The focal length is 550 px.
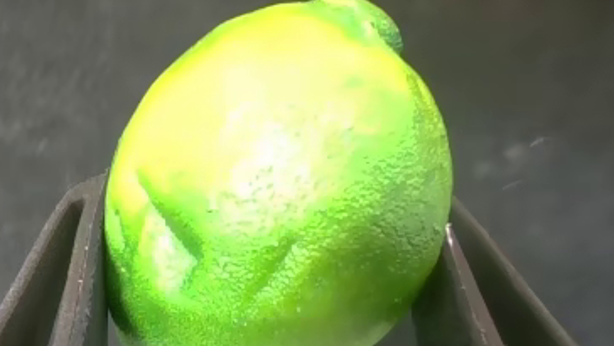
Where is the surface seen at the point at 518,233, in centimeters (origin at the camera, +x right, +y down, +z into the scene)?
(8.3, 2.5, 23.5)

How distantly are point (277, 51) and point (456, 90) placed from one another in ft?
0.46

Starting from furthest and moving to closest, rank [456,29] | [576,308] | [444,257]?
[576,308] → [456,29] → [444,257]

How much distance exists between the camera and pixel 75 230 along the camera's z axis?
10.8 cm

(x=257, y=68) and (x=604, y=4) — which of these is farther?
(x=604, y=4)

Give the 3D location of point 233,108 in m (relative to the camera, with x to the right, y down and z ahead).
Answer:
(-0.012, -0.011, 0.091)

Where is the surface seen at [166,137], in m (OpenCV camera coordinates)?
(-0.024, -0.006, 0.093)

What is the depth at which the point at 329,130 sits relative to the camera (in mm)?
91

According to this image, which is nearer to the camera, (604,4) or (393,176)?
(393,176)

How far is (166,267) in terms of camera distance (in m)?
0.09

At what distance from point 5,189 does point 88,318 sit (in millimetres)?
144

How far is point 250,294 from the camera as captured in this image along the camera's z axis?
0.295 ft

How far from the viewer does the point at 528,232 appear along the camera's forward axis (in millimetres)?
235

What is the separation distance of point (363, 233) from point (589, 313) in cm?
19.1

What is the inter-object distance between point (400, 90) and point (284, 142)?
0.02m

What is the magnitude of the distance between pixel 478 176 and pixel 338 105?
150 millimetres

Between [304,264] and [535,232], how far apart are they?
0.565ft

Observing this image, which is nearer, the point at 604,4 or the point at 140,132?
the point at 140,132

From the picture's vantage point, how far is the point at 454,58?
0.22 m

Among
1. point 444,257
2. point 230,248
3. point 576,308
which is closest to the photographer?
point 230,248

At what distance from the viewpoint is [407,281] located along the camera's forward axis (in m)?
0.10

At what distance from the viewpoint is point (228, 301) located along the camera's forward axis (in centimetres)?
9.0

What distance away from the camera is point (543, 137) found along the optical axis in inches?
9.03
